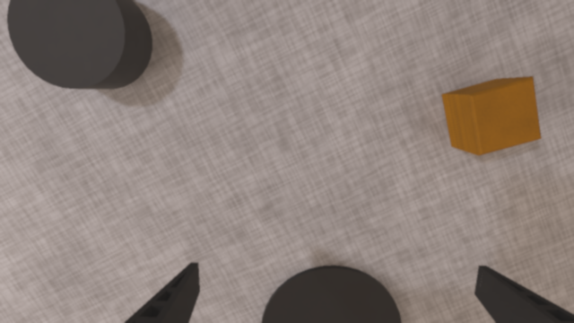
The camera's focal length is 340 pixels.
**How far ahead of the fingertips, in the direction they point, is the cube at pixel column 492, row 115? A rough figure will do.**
6 cm.

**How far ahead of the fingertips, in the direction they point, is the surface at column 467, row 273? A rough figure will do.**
9 cm.

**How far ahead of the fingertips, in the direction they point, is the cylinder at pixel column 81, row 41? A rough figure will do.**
6 cm.

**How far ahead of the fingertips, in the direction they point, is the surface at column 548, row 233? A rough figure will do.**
9 cm.

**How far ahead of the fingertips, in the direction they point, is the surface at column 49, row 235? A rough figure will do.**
9 cm.

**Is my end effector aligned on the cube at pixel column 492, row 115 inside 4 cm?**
No.

